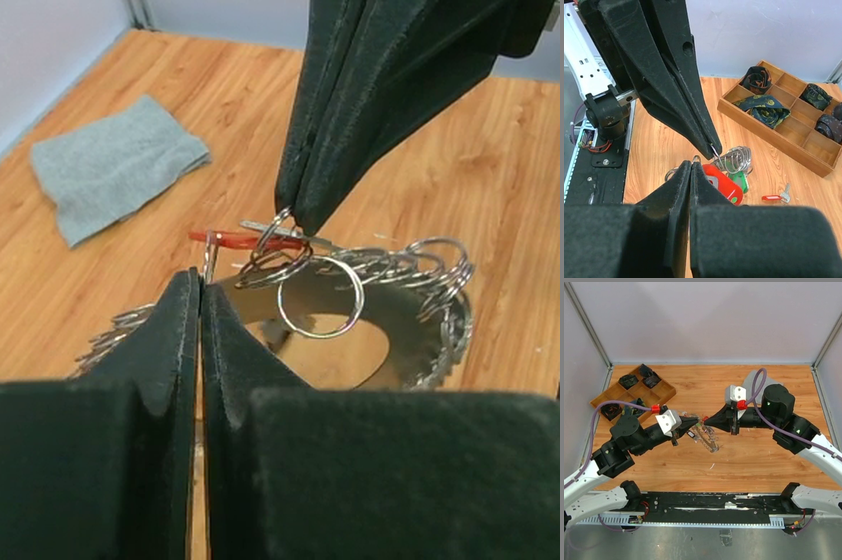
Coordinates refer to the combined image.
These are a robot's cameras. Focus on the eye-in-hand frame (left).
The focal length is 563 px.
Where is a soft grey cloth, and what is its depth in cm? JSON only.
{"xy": [115, 166], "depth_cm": 70.0}
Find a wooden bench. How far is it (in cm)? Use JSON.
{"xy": [495, 158], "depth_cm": 61.2}
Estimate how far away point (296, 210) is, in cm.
13.4
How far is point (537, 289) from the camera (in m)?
0.503
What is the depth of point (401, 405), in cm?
3.4
